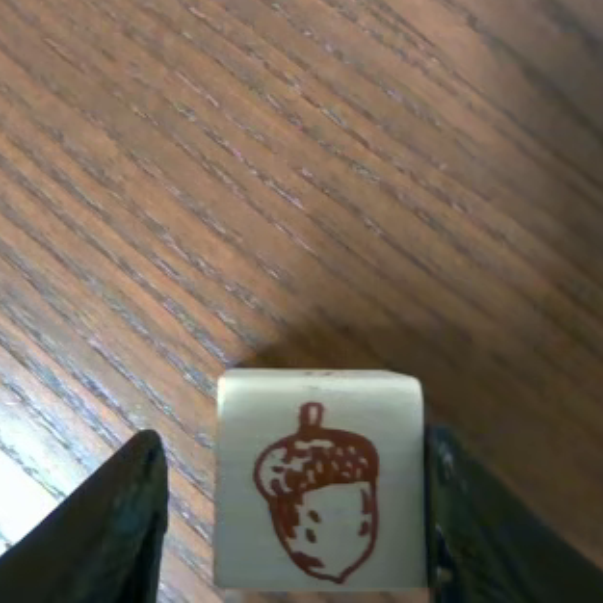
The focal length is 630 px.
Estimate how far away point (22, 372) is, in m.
0.119
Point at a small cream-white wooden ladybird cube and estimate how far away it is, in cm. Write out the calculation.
Position in the image: (318, 498)
Edge pixels: (218, 480), (422, 480)
Span in pixels = 422 - 218 = 204 px
Physical span ≈ 2.8 cm
Distance from the camera = focal length * physical span / span in pixels = 630 * 2.8 / 204 = 8.6 cm
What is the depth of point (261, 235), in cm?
12.4
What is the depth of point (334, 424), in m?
0.087
